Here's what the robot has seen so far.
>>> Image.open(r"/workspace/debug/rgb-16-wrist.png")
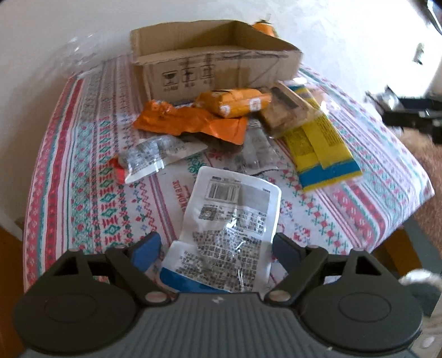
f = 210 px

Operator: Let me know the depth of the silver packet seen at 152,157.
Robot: About 7.5 inches.
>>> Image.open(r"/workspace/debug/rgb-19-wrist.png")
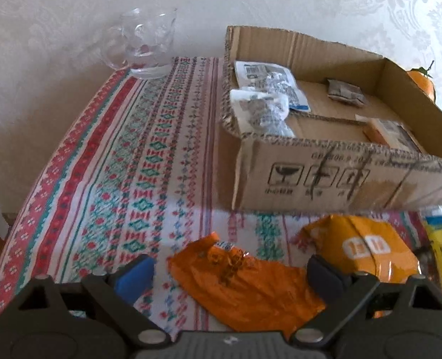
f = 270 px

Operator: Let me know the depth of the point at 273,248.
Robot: About 6.9 inches.
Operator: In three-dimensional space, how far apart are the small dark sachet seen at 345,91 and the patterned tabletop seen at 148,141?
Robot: About 9.7 inches.
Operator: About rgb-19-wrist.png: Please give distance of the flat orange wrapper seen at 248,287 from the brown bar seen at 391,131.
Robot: About 8.8 inches.
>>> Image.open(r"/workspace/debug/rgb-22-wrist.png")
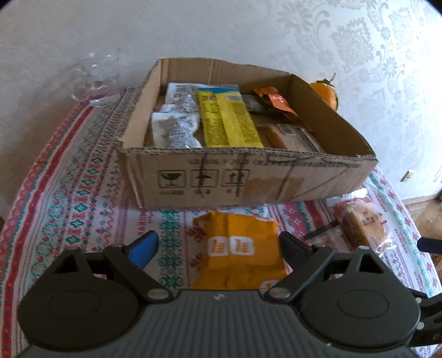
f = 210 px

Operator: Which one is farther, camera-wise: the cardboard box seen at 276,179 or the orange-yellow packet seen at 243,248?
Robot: The cardboard box.
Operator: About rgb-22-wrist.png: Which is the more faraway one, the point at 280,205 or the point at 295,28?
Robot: The point at 295,28.
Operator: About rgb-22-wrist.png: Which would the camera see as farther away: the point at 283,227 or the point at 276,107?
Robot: The point at 276,107.
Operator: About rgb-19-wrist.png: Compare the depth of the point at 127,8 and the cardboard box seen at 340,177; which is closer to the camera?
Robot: The cardboard box seen at 340,177.
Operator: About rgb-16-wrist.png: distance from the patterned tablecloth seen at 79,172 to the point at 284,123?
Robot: About 9.2 inches.
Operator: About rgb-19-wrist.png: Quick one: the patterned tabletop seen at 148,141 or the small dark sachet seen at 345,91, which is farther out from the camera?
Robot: The small dark sachet.
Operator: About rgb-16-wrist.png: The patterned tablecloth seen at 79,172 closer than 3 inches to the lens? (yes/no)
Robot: No.
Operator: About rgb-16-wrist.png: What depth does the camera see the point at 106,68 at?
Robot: About 14.6 inches.
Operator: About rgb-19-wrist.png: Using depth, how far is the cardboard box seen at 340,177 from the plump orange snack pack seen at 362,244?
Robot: About 1.9 inches.
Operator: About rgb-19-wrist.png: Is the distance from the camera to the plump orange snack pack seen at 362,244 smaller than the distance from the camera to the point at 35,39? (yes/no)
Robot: Yes.
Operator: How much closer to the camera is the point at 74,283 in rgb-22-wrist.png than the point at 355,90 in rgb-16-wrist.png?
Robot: 32.6 inches.
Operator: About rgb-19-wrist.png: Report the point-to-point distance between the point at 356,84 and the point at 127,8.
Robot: About 14.8 inches.
